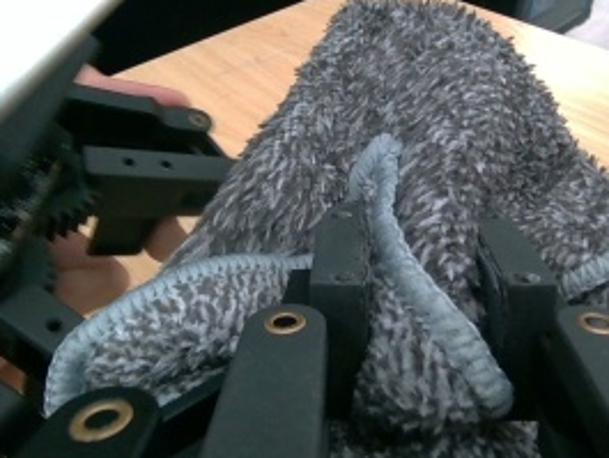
As for the grey cloth @ <437, 111> and the surface at <171, 229>, the farther away is the surface at <171, 229>.
In camera coordinates, the surface at <205, 334> has a depth of 83 millimeters.
The actual distance between the grey cloth @ <437, 111> and the surface at <249, 360> is close to 70 millimeters.
Judging by eye, the surface at <479, 176> is 93 millimeters from the camera.
The distance between the lens and the surface at <8, 300> is 112 millimeters.
The photo places the surface at <249, 360> at a depth of 64 millimeters.
